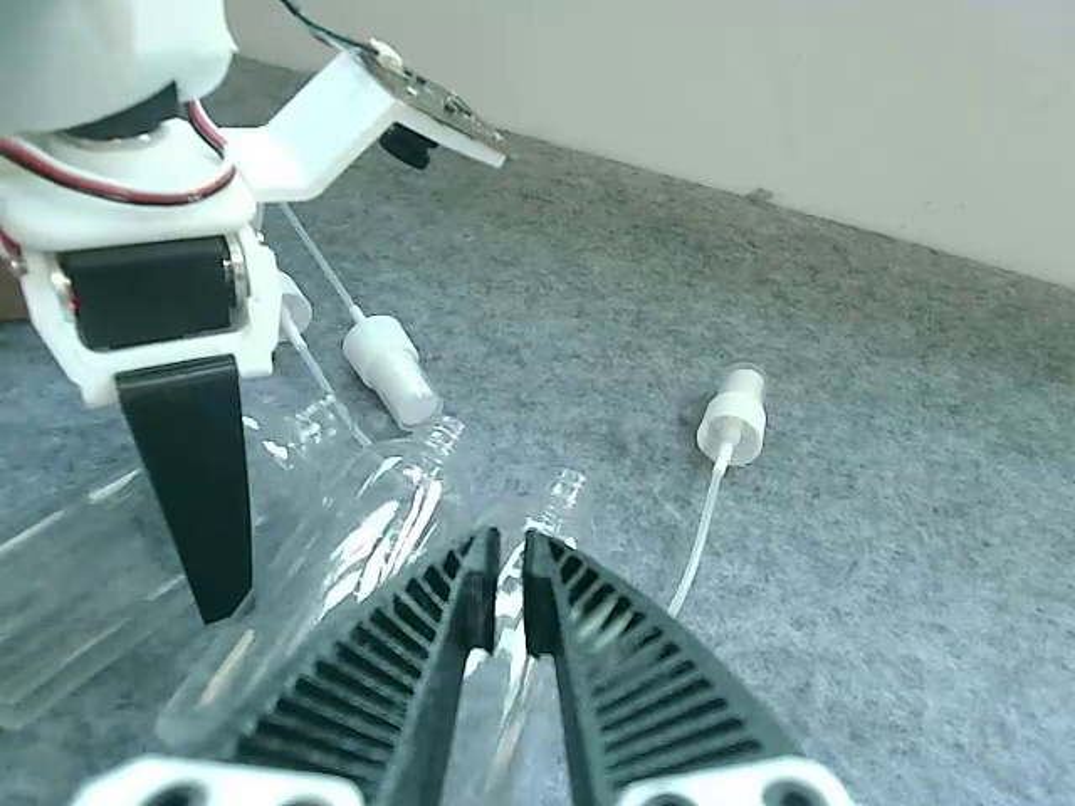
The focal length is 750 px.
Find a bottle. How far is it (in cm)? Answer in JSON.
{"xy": [397, 502], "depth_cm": 23.9}
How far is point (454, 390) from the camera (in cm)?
28.1
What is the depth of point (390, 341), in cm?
26.6
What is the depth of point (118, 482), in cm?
23.1
